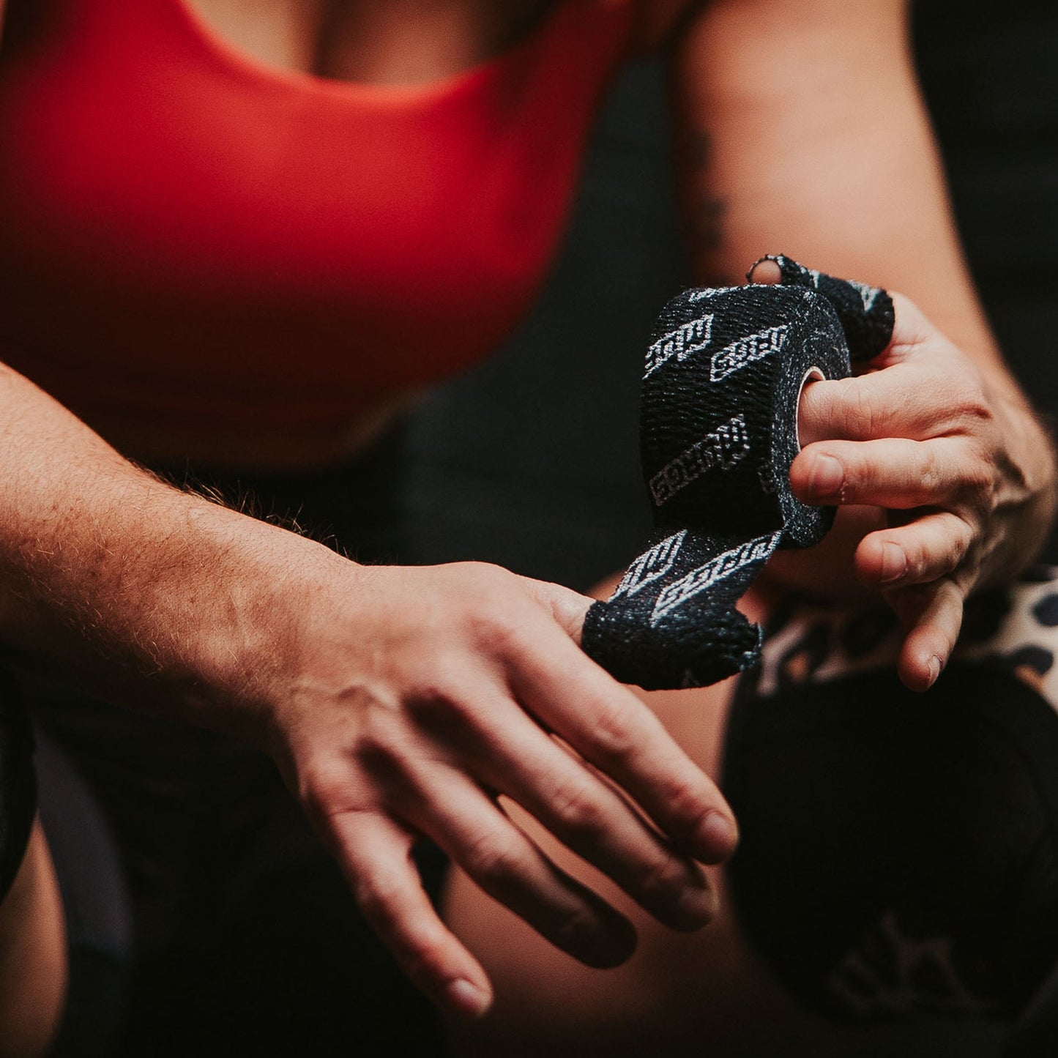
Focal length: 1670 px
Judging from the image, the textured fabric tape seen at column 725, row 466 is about 15.0 cm long.
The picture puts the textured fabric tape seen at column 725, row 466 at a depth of 55.6 cm.
